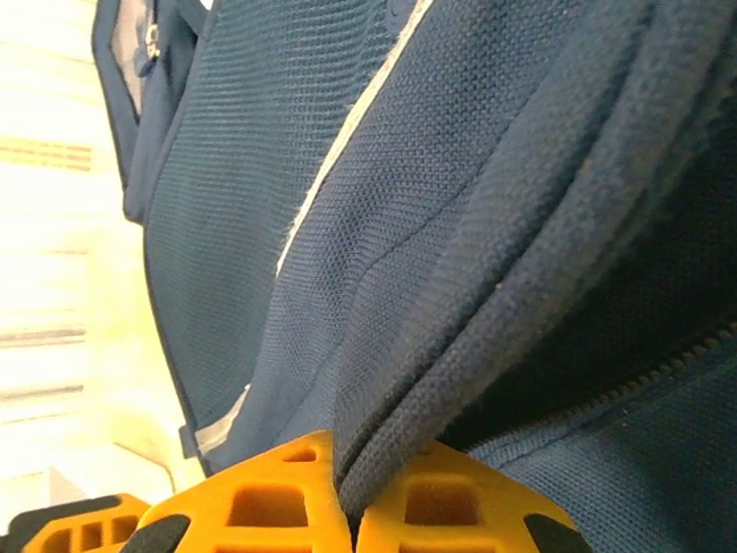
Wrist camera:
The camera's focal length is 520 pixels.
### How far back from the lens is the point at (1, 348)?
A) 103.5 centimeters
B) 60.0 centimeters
B

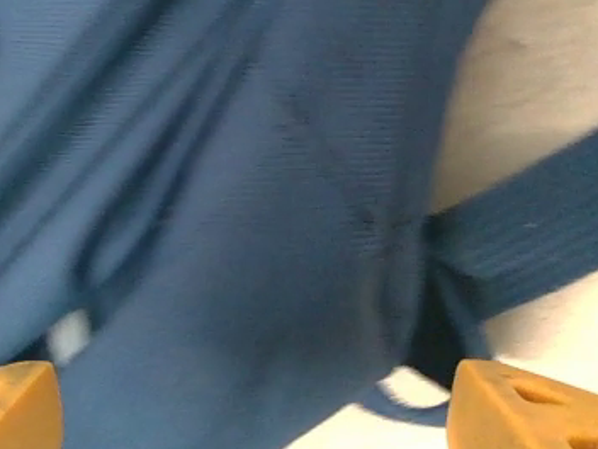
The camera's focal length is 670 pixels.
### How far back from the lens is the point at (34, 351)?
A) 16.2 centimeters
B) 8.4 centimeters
A

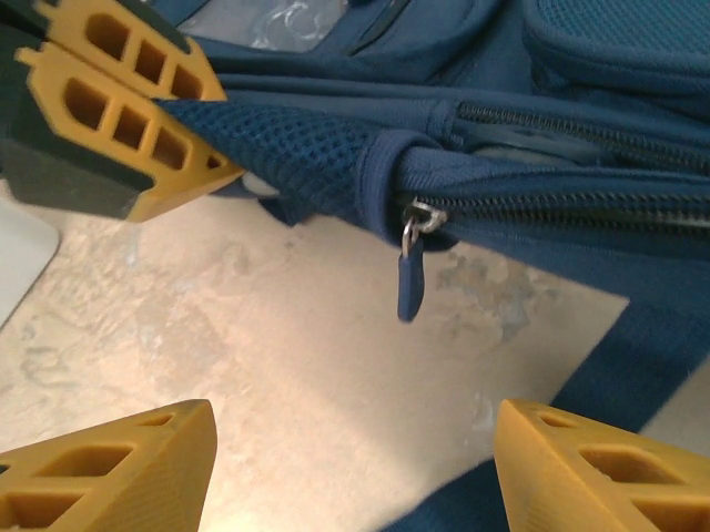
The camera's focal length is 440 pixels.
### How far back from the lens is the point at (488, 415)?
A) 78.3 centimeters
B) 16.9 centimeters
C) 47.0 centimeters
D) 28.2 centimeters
B

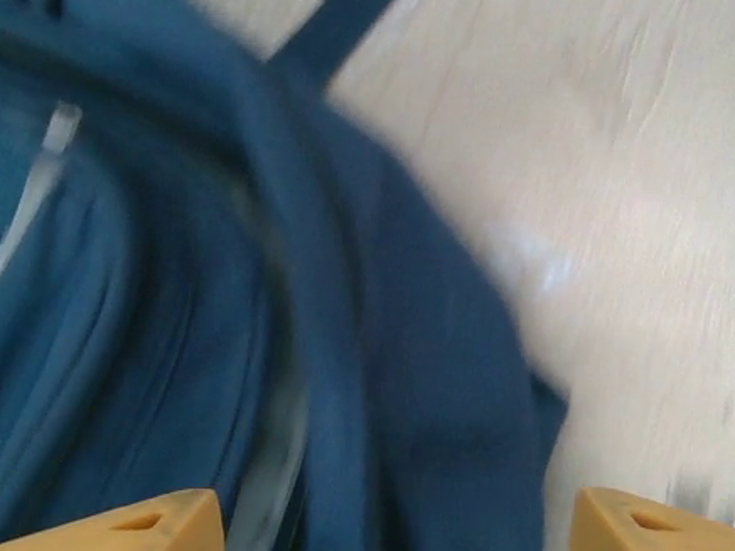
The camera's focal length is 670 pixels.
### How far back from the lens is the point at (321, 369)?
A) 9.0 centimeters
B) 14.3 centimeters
B

